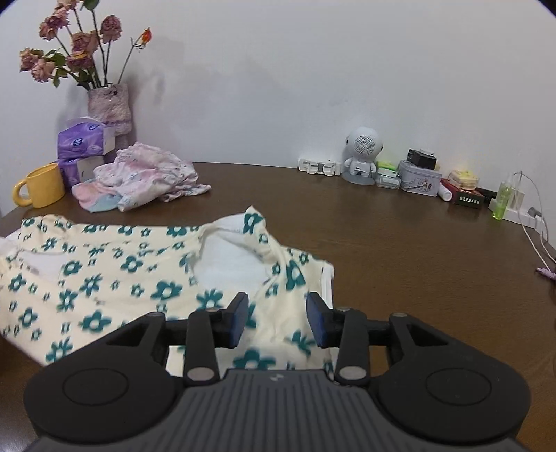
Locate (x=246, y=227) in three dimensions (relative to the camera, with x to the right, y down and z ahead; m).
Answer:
(-0.035, -0.010, 0.292)

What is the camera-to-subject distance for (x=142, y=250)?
0.291 m

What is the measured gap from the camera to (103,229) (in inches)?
12.72

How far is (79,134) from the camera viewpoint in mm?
443

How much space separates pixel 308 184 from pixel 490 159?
1.872ft

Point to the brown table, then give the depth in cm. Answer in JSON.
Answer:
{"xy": [417, 243], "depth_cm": 36.0}

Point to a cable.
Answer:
(528, 234)

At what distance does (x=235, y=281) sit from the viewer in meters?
0.268

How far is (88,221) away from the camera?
36.2 cm

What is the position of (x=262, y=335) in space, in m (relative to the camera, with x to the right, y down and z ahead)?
(-0.013, 0.079, 0.197)

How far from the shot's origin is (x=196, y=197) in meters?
0.457

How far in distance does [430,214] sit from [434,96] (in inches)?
13.02

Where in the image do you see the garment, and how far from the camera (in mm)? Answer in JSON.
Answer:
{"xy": [104, 271], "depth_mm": 255}

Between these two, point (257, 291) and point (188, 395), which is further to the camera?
point (257, 291)

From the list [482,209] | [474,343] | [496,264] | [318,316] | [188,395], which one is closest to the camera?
[188,395]

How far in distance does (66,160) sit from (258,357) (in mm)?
639

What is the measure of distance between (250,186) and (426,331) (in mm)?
467

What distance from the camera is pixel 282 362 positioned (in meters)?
0.174

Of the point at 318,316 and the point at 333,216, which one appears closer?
the point at 318,316

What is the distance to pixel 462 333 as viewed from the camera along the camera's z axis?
21.0 cm
